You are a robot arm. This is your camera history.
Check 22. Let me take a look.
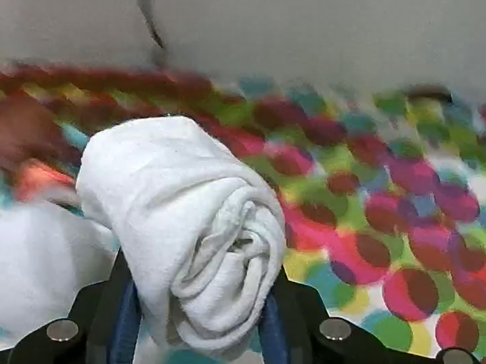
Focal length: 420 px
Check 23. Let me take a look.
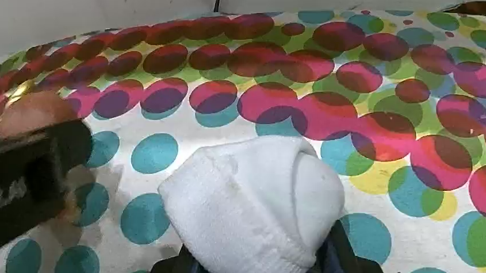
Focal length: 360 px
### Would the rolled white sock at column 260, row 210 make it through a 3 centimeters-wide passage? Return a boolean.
false

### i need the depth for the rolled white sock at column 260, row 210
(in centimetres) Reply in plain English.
That's 8.7 centimeters.

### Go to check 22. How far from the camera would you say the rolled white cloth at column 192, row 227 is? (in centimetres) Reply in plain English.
Close to 9.2 centimeters.

